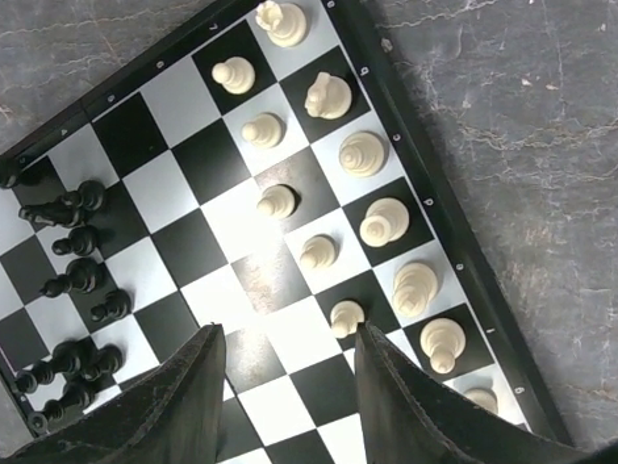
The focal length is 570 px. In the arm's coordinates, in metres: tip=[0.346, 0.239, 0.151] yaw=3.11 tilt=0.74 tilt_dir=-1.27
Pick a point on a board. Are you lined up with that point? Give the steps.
Board: pixel (195, 254)
Where the gripper would land, going straight down: (364, 261)
Offset right in the image ≈ -0.086 m
Offset up in the image ≈ 0.000 m
Image right, in the arm's axes = (cos(yaw), sin(yaw)) = (cos(3.11), sin(3.11)) = (-1.000, 0.032)
Image up, in the arm's axes = (-sin(yaw), cos(yaw)) = (-0.032, -1.000)
Move = offset right * image right + offset up * image up = -0.086 * (-1.000, 0.032) + 0.000 * (-0.032, -1.000) = (0.086, -0.003) m
Target = tip + move = (0.346, 0.239) + (0.086, -0.003) = (0.432, 0.236) m
Length of the move = sqrt(0.086^2 + (-0.003)^2) = 0.086 m
Lined up (within 0.02 m)? 0.086 >= 0.02, so no
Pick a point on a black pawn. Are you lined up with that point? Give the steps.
Black pawn: pixel (79, 243)
Where the gripper would land, going straight down: (364, 261)
Offset right in the image ≈ -0.147 m
Offset up in the image ≈ 0.005 m
Image right, in the arm's axes = (cos(yaw), sin(yaw)) = (cos(3.11), sin(3.11)) = (-1.000, 0.032)
Image up, in the arm's axes = (-sin(yaw), cos(yaw)) = (-0.032, -1.000)
Move = offset right * image right + offset up * image up = -0.147 * (-1.000, 0.032) + 0.005 * (-0.032, -1.000) = (0.147, -0.010) m
Target = tip + move = (0.346, 0.239) + (0.147, -0.010) = (0.493, 0.229) m
Length of the move = sqrt(0.147^2 + (-0.010)^2) = 0.147 m
Lined up (within 0.02 m)? 0.147 >= 0.02, so no
